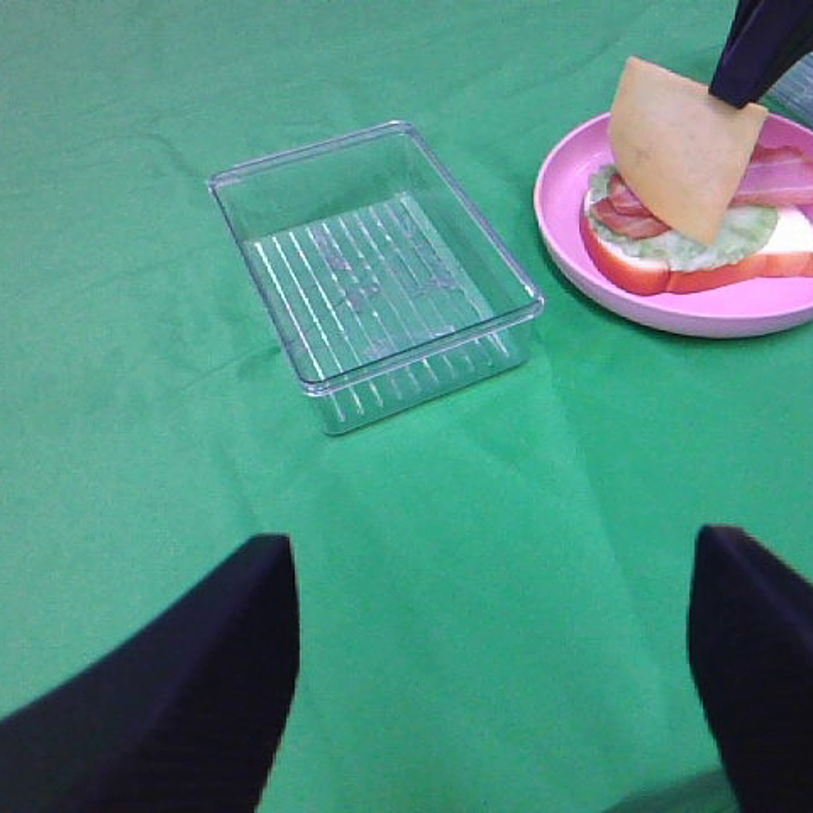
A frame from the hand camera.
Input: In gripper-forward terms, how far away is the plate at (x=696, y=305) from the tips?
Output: 370 mm
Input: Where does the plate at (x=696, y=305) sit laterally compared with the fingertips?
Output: right 127 mm
